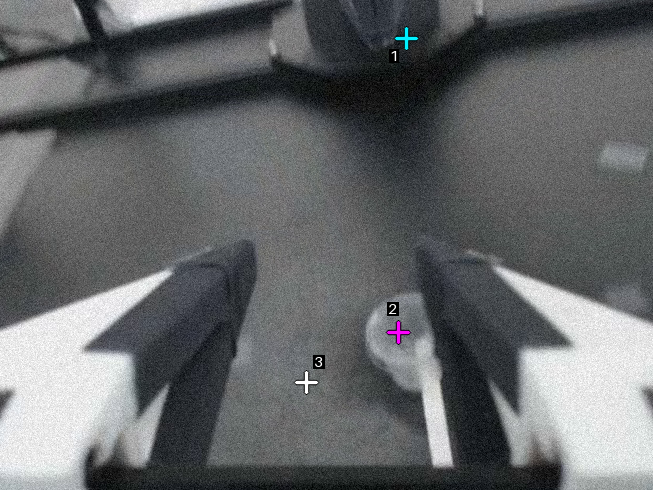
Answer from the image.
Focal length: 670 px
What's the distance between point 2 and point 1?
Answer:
35.0 cm.
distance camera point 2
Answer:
33.0 cm.
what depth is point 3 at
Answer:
35.5 cm.
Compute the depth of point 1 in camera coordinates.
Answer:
59.5 cm.
